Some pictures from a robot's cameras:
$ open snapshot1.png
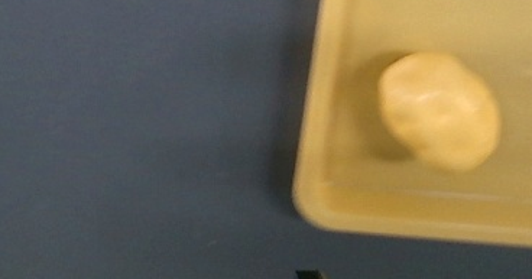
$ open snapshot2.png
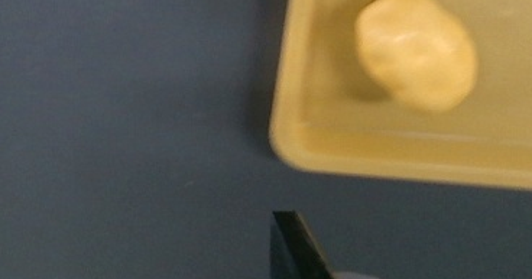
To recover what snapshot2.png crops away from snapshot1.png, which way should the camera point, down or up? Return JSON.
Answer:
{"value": "up"}
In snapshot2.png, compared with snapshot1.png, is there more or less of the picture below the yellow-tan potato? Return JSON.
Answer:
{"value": "more"}
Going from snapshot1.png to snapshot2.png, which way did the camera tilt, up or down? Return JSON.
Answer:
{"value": "down"}
